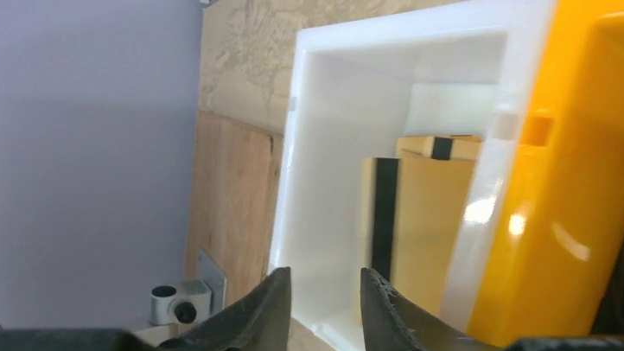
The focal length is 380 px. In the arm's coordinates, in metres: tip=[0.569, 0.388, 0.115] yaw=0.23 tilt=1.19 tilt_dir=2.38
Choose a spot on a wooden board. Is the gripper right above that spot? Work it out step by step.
Wooden board: pixel (237, 160)
Spot straight below the gripper: (442, 270)
Offset right in the image ≈ -0.259 m
Offset up in the image ≈ 0.102 m
Image right, in the arm's axes = (cos(yaw), sin(yaw)) = (cos(0.23), sin(0.23)) = (0.974, 0.228)
Image up, in the arm's axes = (-sin(yaw), cos(yaw)) = (-0.228, 0.974)
Move = offset right × image right + offset up × image up = -0.259 × (0.974, 0.228) + 0.102 × (-0.228, 0.974) = (-0.276, 0.040) m
Goal = tip + move = (0.569, 0.388) + (-0.276, 0.040) = (0.293, 0.428) m
Distance to move = √((-0.276)² + 0.040²) = 0.279 m
Lined up (within 0.02 m)? 0.279 ≥ 0.02, so no
